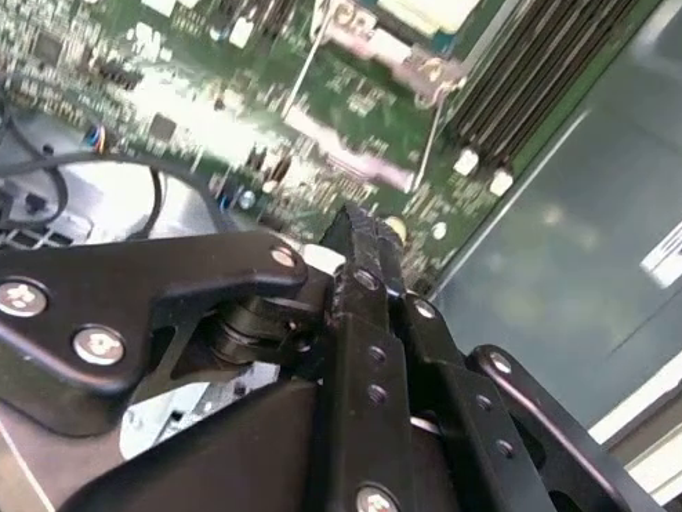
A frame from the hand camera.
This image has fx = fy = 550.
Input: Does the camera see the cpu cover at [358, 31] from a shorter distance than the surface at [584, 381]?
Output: No.
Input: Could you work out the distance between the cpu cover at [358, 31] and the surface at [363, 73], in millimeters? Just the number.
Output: 20
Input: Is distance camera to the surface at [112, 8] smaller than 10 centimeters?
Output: No.
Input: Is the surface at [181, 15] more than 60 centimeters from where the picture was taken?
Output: No.
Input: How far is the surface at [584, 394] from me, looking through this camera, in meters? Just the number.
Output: 0.17
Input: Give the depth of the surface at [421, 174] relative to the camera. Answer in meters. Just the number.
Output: 0.28
